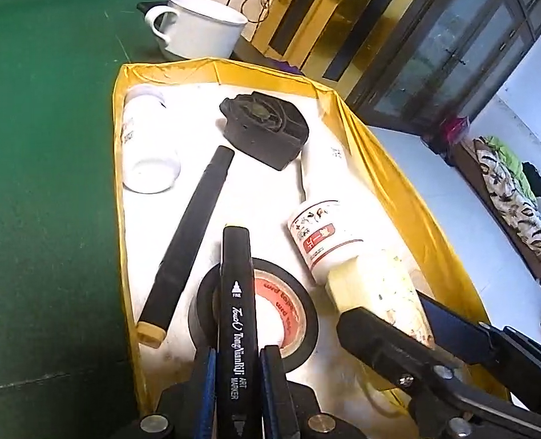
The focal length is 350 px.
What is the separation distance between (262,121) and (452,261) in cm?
16.0

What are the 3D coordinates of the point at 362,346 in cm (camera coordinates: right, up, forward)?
(3.6, -4.7, 12.4)

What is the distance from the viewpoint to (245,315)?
0.126m

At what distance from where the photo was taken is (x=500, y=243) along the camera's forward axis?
2822mm

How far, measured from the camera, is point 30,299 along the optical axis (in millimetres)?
126

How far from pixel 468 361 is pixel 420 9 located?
2.638 m

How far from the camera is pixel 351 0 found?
1.244 meters

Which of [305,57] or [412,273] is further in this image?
[305,57]

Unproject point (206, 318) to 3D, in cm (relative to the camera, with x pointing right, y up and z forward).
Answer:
(-2.7, -4.2, 14.2)

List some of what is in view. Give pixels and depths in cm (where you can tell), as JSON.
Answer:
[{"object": "black art marker", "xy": [236, 346], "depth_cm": 11.6}, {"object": "yellow-rimmed tray", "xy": [125, 210]}]

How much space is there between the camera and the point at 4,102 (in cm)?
19.5

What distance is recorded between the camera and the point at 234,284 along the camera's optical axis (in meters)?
0.137

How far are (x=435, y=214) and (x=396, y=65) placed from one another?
1171 millimetres

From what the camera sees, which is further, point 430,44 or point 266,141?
point 430,44

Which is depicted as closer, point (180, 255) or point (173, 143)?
point (180, 255)

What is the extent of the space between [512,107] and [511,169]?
0.925 m

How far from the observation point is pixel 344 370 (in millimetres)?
170

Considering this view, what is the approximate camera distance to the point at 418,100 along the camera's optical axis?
2963 millimetres
